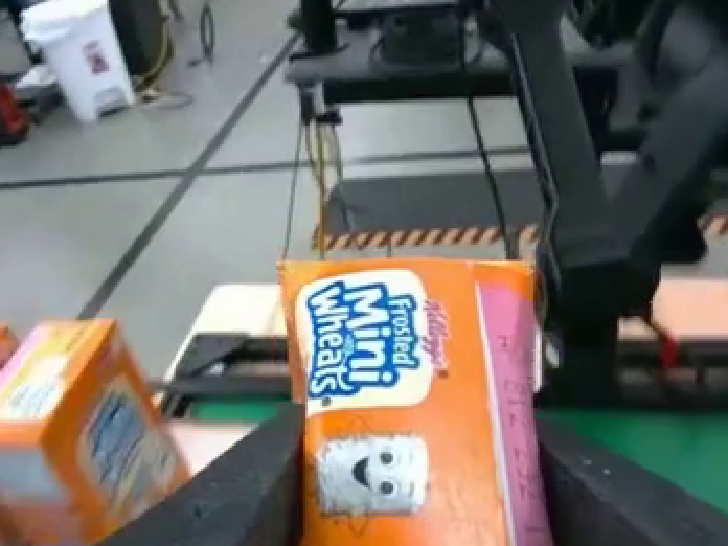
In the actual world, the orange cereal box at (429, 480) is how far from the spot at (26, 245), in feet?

about 9.8 feet

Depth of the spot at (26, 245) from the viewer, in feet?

about 9.0 feet

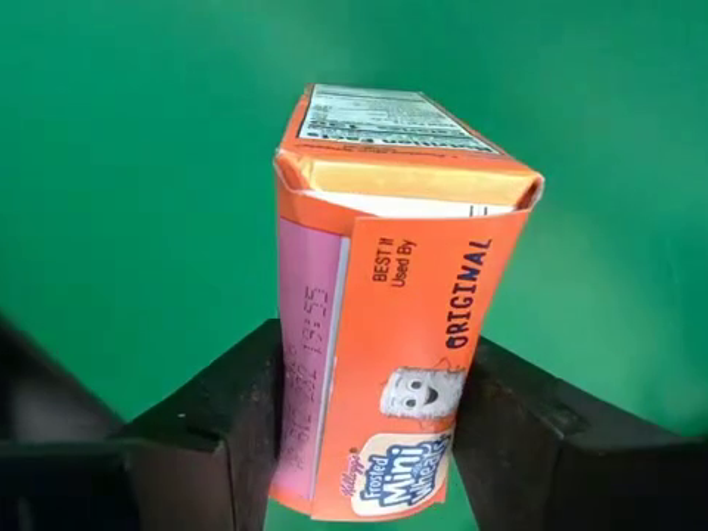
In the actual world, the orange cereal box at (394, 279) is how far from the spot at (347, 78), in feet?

about 0.7 feet

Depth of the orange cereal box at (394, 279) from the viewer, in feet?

about 0.2 feet

